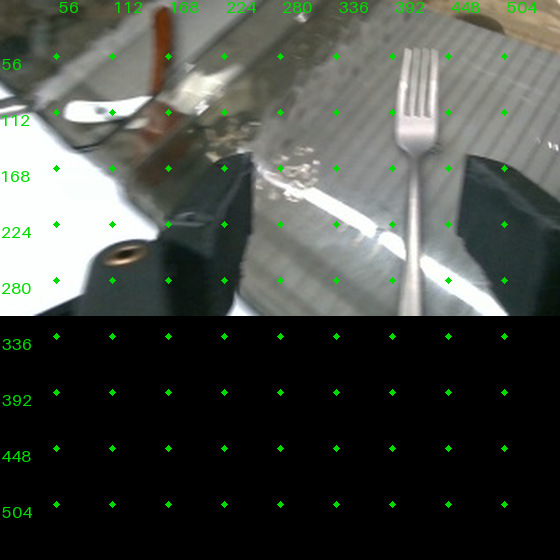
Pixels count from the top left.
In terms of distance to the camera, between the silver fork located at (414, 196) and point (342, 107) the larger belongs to point (342, 107).
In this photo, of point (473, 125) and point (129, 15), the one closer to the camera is point (473, 125).
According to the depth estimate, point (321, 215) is 8.4in from the camera.
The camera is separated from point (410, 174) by 8.4in.
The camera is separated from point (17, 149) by 11.3in.
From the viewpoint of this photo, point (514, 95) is 8.9in away.
